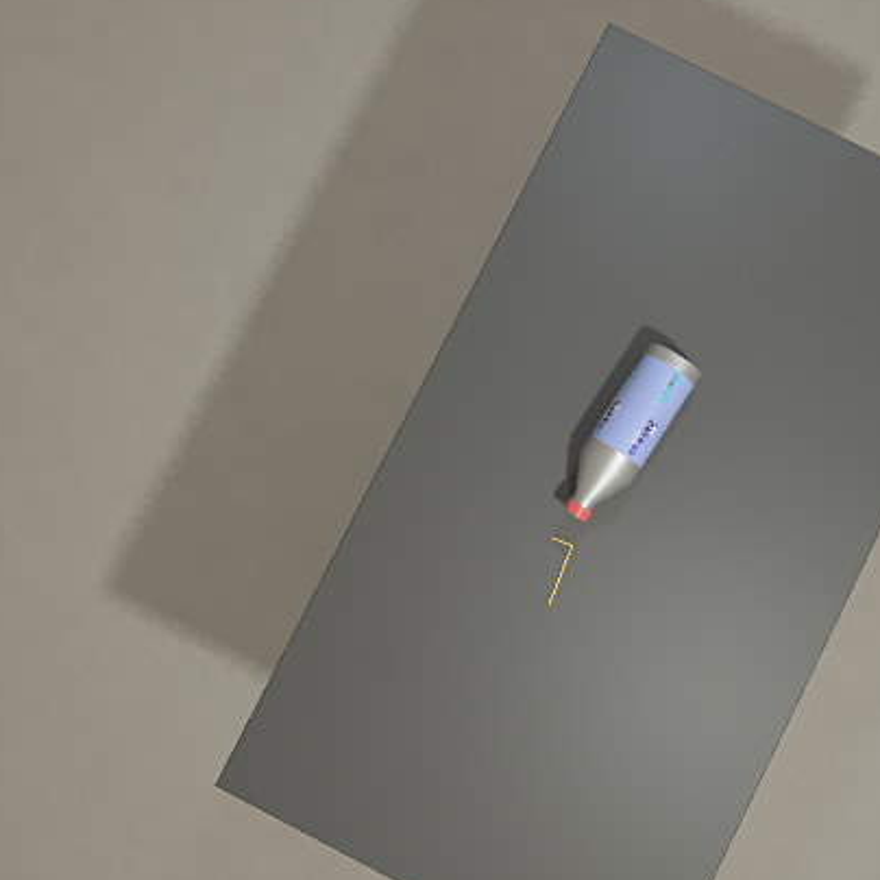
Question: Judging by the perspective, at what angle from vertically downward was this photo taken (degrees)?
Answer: 5

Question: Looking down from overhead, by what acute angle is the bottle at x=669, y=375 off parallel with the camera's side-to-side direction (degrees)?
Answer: 56

